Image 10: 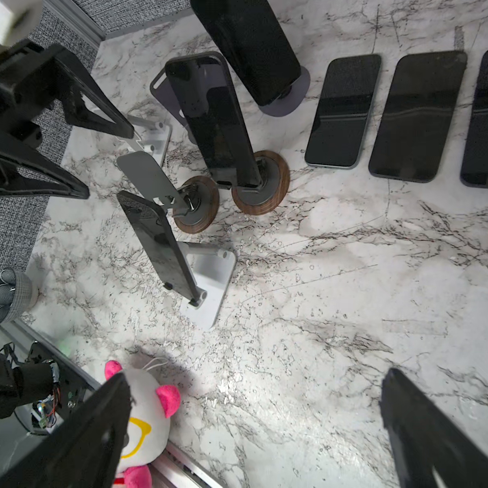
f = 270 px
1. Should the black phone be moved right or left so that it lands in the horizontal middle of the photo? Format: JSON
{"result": "left"}
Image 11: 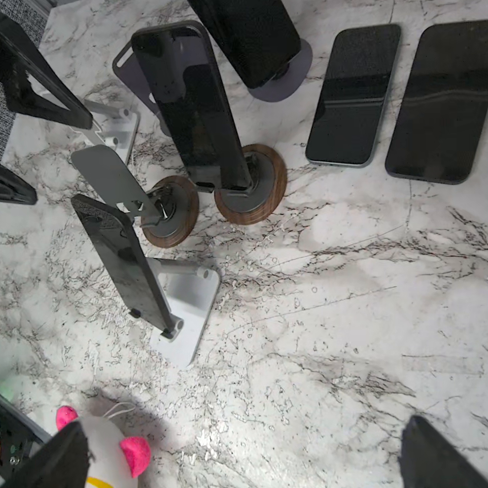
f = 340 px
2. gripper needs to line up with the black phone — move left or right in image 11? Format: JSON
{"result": "right"}
